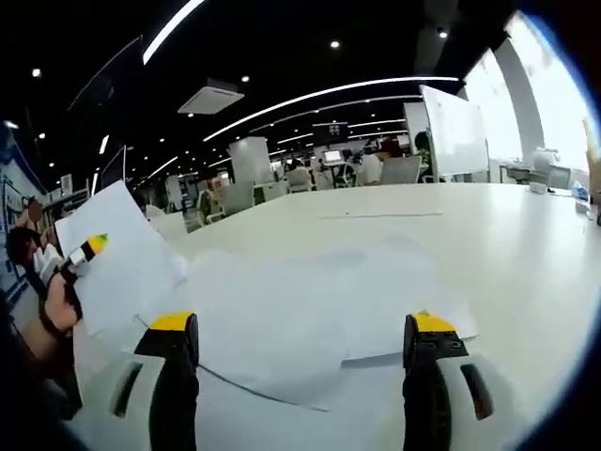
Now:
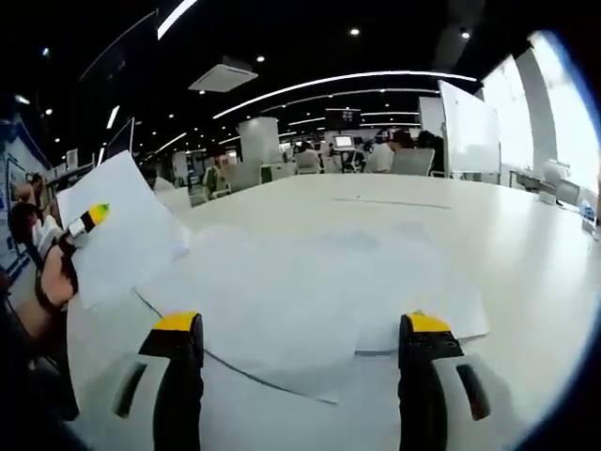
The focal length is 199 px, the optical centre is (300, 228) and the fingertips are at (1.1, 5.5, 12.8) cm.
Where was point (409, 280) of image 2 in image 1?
[399, 291]
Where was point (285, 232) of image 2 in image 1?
[277, 254]
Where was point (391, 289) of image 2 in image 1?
[380, 302]
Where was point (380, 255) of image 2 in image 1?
[370, 269]
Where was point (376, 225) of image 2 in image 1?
[365, 240]
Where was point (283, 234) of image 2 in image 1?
[275, 256]
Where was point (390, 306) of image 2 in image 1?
[379, 318]
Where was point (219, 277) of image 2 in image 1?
[215, 301]
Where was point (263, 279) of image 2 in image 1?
[257, 301]
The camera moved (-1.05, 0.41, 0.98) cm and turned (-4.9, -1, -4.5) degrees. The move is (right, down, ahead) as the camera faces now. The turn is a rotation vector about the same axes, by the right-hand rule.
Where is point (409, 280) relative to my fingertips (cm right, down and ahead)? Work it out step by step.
Same point in image 1: (399, 291)
Lens distortion: too large to triangulate
Depth ≈ 16.1 cm
Right of the camera ≈ 10.2 cm
Down from the camera ≈ 4.9 cm
From the fingertips = (right, down, depth) - fingertips = (10.2, 4.9, 16.1) - (1.1, 5.5, 12.8) = (9.1, -0.6, 3.3) cm
Is that point where the fingertips would close? no
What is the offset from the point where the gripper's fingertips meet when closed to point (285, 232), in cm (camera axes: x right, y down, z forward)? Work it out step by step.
Same point in image 1: (277, 254)
Lens distortion: small
Corrected for the turn = (277, 254) rotated by (4.9, 1, 4.5) degrees = (279, 235)
Disparity in x = 279 - 285 = -6 px, too small to triangulate
Depth ≈ 31.3 cm
Right of the camera ≈ -2.5 cm
Down from the camera ≈ 0.7 cm
From the fingertips = (right, down, depth) - fingertips = (-2.5, 0.7, 31.3) - (1.1, 5.5, 12.8) = (-3.6, -4.8, 18.5) cm
Is that point where the fingertips would close? no
